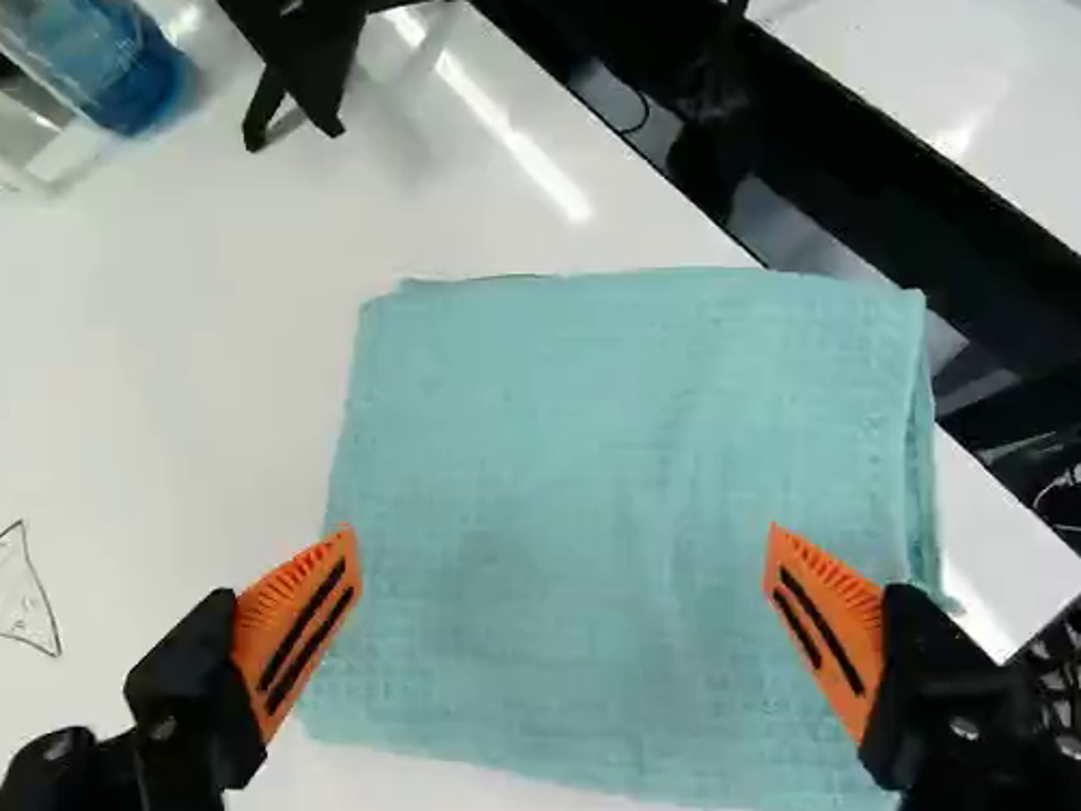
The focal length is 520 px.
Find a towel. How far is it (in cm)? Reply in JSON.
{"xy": [600, 514], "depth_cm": 21.0}
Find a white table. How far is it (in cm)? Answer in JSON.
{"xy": [145, 408], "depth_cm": 27.3}
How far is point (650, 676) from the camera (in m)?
0.196
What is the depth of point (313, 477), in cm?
25.0
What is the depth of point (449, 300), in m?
0.240
